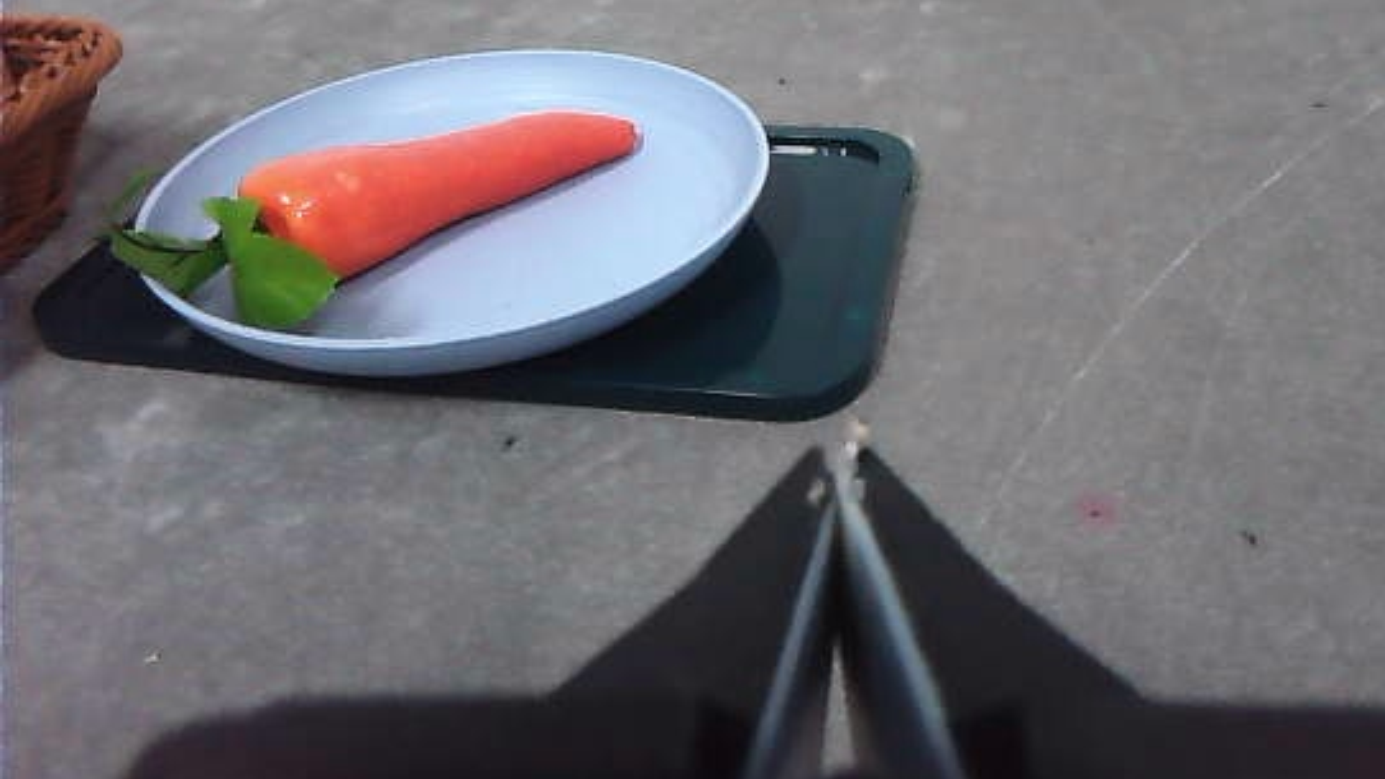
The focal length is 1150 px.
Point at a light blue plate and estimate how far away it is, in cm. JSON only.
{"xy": [566, 264], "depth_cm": 38.0}
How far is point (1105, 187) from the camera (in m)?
0.43
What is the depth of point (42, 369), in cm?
35.4
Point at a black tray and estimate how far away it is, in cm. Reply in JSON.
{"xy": [775, 335], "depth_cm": 35.1}
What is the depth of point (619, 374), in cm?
33.5
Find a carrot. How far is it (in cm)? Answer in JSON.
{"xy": [353, 205], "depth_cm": 35.5}
